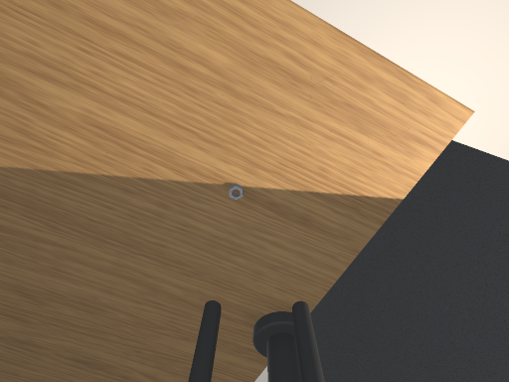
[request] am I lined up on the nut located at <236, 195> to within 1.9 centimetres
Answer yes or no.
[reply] no
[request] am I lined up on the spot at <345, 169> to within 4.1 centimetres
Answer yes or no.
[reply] no
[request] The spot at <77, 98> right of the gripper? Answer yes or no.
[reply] no
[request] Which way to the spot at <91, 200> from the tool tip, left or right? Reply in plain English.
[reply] The lateral correction needed for the spot at <91, 200> is to the left.
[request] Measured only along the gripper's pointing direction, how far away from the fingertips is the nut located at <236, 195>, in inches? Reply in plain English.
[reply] Moving straight along its axis, the tool tip reaches the level of the nut located at <236, 195> after 7.5 inches.
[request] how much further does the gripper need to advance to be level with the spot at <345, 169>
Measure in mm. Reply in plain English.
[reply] Depth-wise, along the approach, the spot at <345, 169> lies in front of the fingers by 196 millimetres.
